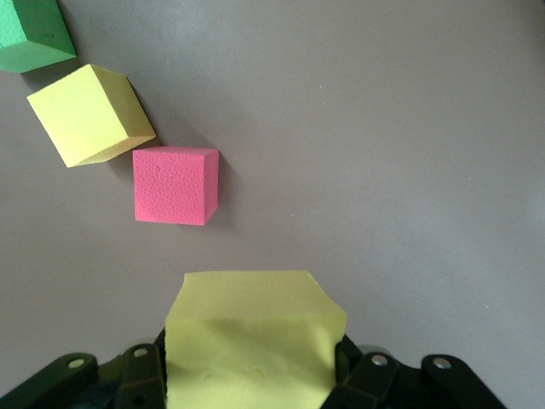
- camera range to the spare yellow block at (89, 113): 0.261 metres
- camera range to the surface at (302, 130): 0.321 metres
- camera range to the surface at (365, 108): 0.315 metres
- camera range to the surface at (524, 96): 0.310 metres
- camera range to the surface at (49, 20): 0.281 metres
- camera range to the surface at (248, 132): 0.322 metres
